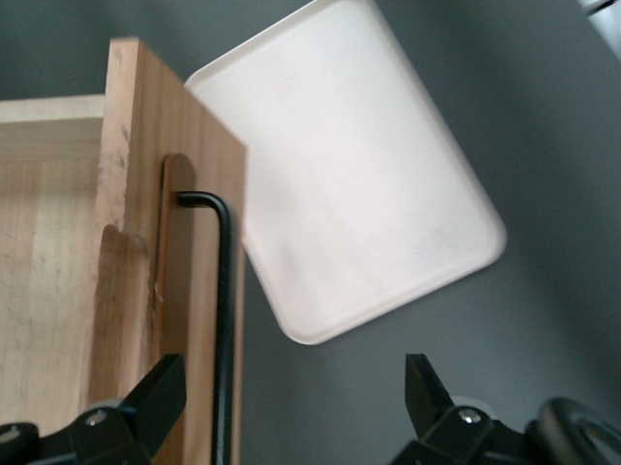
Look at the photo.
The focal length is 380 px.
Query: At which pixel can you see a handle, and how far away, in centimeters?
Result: (224,321), 17.6 centimetres
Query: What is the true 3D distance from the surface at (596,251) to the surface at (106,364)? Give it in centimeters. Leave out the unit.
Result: 46.4
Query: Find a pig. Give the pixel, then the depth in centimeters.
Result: not in the image
